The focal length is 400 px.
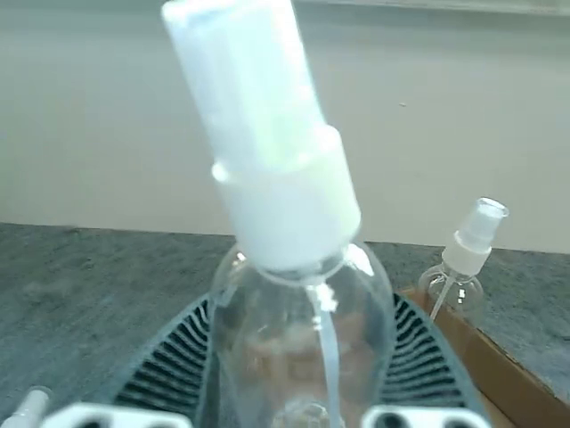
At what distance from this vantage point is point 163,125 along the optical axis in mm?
395

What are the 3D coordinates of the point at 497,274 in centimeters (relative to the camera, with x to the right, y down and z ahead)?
(20.4, 6.0, 40.7)

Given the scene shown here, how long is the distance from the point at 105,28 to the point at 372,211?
0.307 metres

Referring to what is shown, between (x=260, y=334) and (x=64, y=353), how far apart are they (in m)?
0.275

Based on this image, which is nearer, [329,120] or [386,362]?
[386,362]

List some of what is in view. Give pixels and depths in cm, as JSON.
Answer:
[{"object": "bottle", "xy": [294, 331], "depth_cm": 9.6}]

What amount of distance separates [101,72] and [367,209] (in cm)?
29.2

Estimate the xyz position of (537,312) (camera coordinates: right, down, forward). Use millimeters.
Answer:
(217, 88, 361)

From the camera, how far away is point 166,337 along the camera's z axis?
0.306 feet

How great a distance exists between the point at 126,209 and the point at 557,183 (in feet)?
1.485

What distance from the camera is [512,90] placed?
367 millimetres

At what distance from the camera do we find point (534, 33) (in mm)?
343

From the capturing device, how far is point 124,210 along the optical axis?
1.456 ft

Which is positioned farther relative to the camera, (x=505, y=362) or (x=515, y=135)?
(x=515, y=135)

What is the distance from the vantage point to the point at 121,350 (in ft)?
1.010

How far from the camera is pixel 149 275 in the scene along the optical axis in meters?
0.387

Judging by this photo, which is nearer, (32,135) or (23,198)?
(32,135)

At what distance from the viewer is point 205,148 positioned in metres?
0.405
